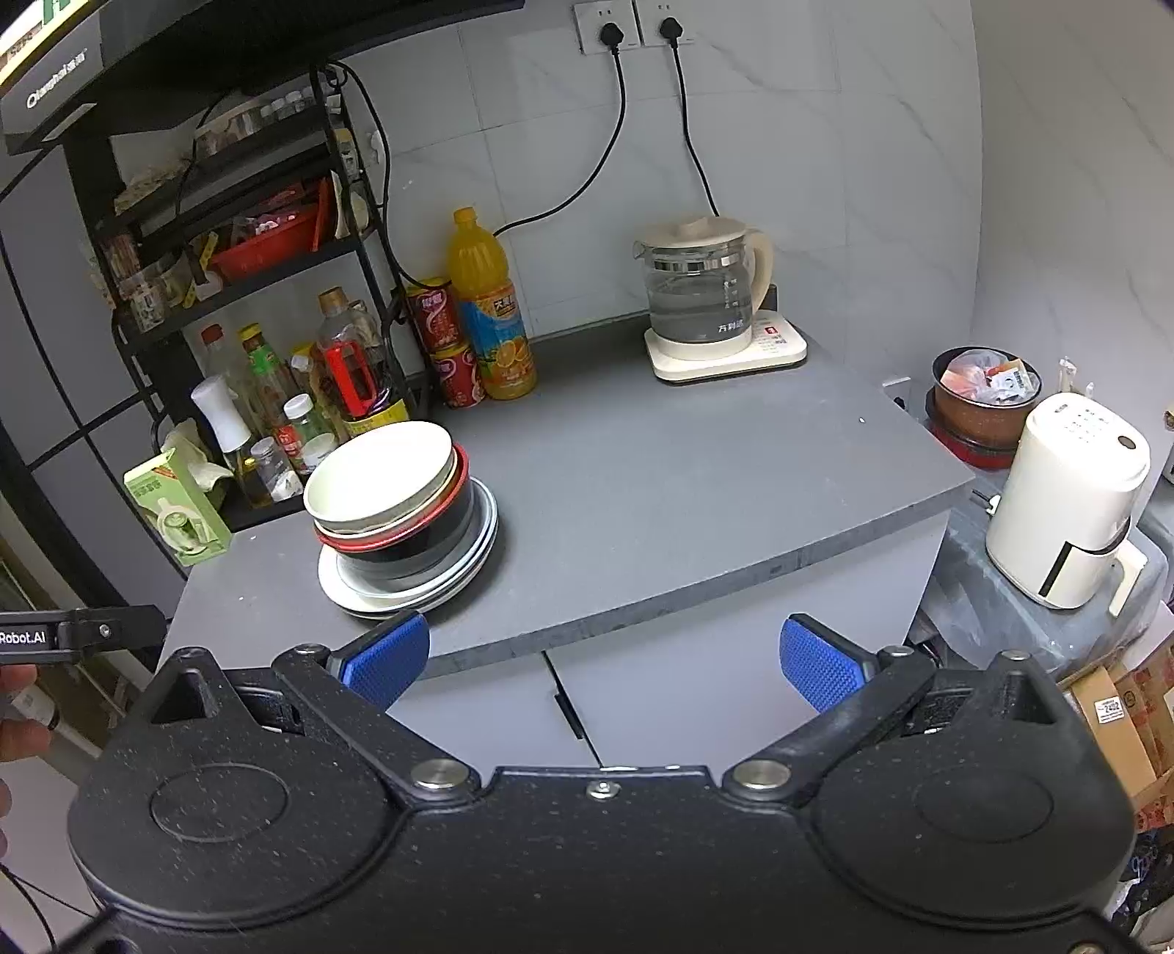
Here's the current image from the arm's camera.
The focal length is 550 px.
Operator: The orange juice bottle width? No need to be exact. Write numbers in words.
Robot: Seven centimetres.
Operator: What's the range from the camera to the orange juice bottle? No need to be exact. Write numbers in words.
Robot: Sixty-two centimetres.
